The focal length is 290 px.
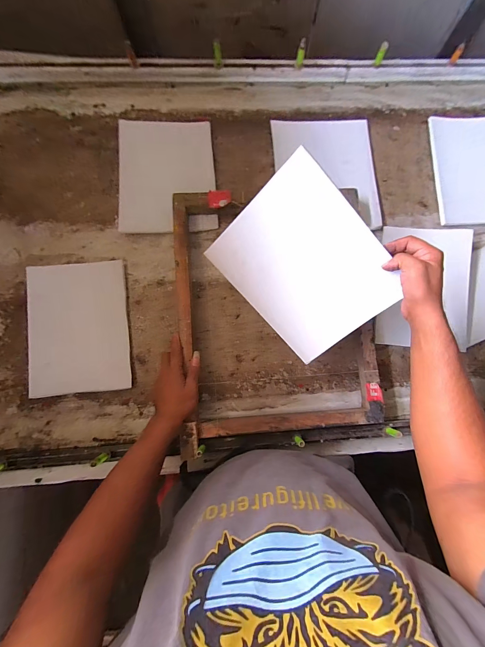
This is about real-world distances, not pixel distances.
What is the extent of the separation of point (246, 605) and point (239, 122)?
0.83 meters

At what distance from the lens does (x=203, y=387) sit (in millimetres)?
607

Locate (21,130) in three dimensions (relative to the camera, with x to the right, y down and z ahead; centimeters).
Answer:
(-47.2, -41.0, 67.0)

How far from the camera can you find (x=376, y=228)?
64.4cm

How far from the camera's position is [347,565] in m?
0.25

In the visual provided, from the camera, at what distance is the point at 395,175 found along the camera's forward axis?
673 millimetres

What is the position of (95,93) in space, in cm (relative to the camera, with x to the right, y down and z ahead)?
(-32.2, -50.7, 68.4)

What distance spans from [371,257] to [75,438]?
65.2 centimetres

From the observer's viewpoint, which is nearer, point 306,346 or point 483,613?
point 483,613

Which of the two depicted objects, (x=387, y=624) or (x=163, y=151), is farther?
(x=163, y=151)

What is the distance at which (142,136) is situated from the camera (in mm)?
611

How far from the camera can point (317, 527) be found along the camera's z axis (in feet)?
1.01

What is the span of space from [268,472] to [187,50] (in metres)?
1.24

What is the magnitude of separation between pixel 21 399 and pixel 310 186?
67.8 cm

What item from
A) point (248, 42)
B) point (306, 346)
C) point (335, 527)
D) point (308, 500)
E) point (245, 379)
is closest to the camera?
point (335, 527)

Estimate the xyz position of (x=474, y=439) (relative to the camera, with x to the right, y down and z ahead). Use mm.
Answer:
(286, 144, 330)

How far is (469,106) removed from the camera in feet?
2.27

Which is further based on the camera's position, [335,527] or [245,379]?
[245,379]

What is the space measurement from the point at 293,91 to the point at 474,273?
0.59 meters

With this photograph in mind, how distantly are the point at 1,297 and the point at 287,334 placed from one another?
59.4cm

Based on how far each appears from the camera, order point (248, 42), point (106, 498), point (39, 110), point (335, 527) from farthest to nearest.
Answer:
point (248, 42), point (39, 110), point (106, 498), point (335, 527)

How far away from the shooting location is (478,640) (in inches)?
6.93

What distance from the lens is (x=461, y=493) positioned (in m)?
0.31
